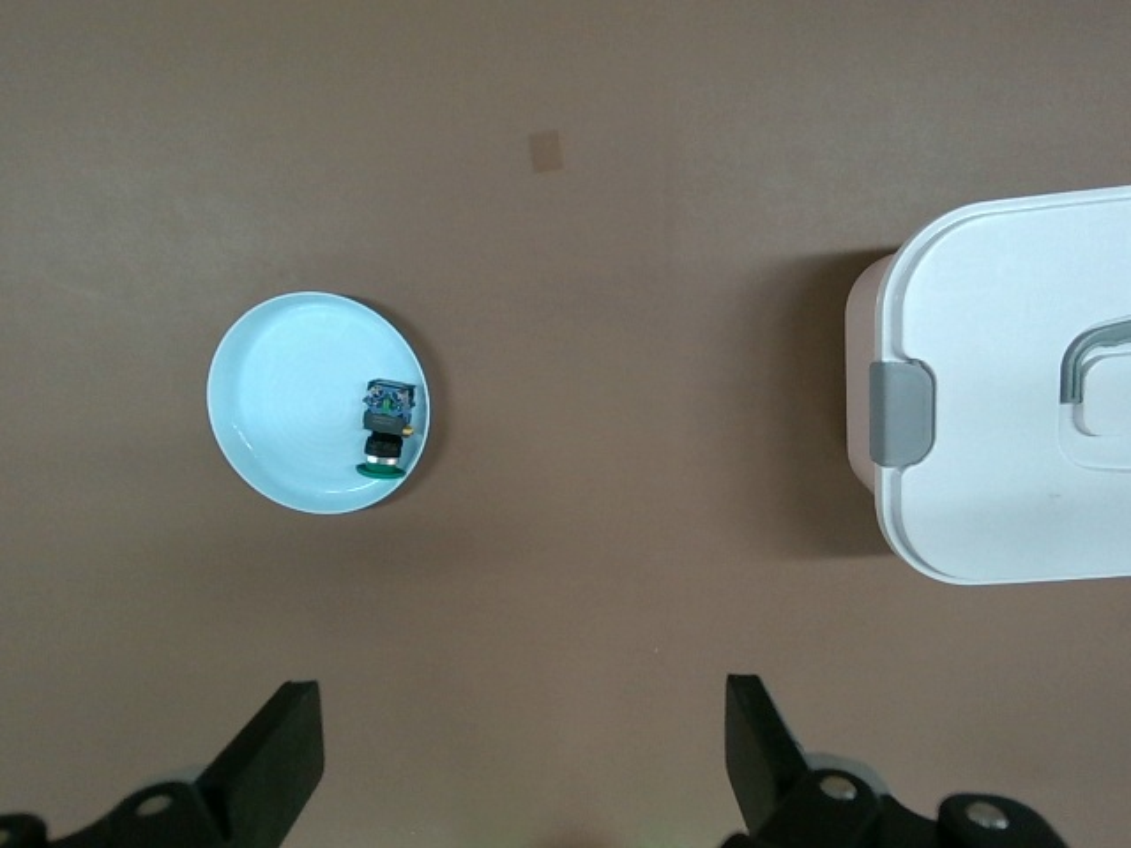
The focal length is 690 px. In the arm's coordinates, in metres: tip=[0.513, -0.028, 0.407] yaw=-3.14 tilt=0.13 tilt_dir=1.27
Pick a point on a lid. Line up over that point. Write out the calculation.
Lid: at (1002, 308)
Where the gripper would land: (578, 399)
Offset right in the picture ≈ 0.254 m
Offset up in the picture ≈ 0.077 m
Picture right, in the arm's axes = (cos(yaw), sin(yaw)) = (cos(-3.14), sin(-3.14)) = (-1.000, -0.002)
Picture up, in the arm's axes = (-sin(yaw), cos(yaw)) = (0.002, -1.000)
Move = offset right · picture right + offset up · picture up = 0.254 · (-1.000, -0.002) + 0.077 · (0.002, -1.000) = (-0.254, -0.078) m
Target = tip + move = (0.513, -0.028) + (-0.254, -0.078) = (0.259, -0.106) m
Distance to move = √((-0.254)² + (-0.078)²) = 0.266 m
Already lined up (within 0.02 m)? 0.266 ≥ 0.02, so no
